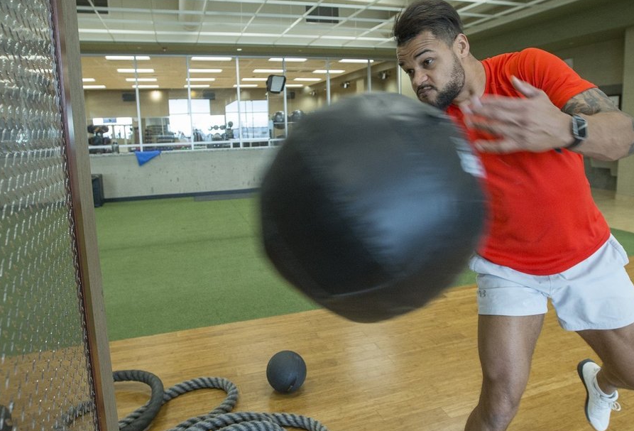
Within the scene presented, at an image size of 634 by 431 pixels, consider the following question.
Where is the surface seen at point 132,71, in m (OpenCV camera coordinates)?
(-4.22, -3.29, 11.70)

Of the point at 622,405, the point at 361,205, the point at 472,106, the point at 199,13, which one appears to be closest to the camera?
the point at 361,205

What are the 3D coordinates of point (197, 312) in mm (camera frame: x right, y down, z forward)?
(-818, 664, 3441)

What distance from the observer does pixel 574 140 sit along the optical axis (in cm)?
105

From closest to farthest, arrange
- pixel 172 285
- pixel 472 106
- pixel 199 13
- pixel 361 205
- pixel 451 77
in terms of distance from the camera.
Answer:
pixel 361 205 < pixel 472 106 < pixel 451 77 < pixel 172 285 < pixel 199 13

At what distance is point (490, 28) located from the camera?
9543 mm

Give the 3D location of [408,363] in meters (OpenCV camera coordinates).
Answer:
(0.46, 0.75, 2.53)

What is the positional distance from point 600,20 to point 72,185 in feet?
29.2

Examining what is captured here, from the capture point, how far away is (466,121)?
1.10m

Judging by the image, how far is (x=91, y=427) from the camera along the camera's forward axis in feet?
3.63

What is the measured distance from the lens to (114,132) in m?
10.8

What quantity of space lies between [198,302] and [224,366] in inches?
45.5

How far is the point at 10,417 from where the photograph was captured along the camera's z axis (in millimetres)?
652

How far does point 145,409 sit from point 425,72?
1.71 metres

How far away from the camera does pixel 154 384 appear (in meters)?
2.23

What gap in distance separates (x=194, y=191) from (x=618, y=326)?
969 cm

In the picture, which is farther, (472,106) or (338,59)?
(338,59)

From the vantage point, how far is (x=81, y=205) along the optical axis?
1.14m

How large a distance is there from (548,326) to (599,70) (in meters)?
7.62

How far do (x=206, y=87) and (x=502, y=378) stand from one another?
1081 centimetres

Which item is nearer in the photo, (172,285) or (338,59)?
(172,285)

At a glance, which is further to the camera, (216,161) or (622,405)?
(216,161)

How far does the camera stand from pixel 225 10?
8342mm
